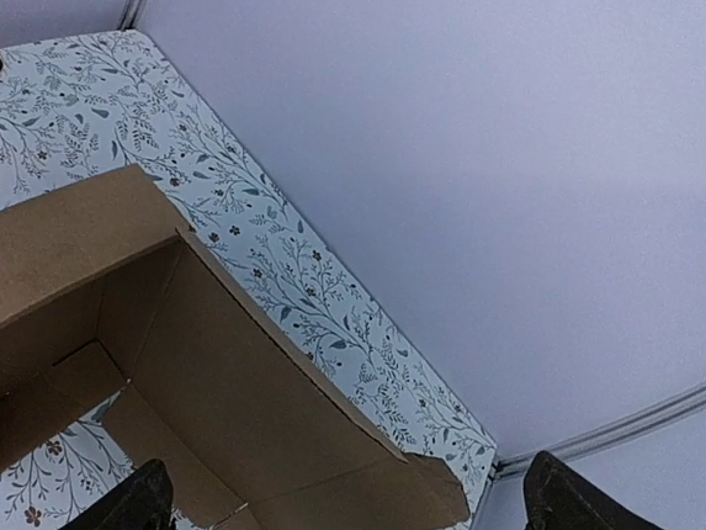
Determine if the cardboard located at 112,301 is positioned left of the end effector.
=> Yes
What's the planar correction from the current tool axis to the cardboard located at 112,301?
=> Left: 20.2 cm, down: 7.7 cm
